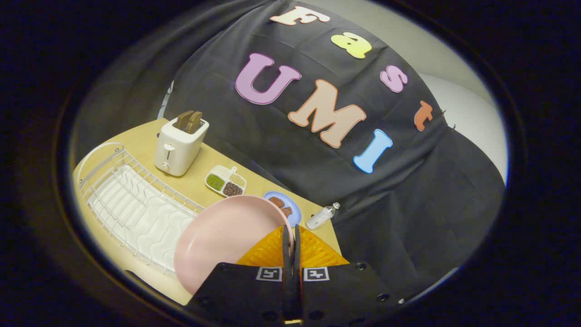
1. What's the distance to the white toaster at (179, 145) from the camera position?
~14.1 inches
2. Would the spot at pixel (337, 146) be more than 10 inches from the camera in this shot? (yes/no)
yes
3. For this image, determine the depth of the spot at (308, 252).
~3.5 inches
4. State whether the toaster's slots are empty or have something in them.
something in them
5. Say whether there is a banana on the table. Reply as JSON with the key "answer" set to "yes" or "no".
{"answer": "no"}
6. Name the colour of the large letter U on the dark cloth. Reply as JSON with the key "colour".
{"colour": "purple"}
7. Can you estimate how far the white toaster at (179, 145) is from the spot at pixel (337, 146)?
~30.3 inches
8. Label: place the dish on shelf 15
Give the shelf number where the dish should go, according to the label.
shelf 15
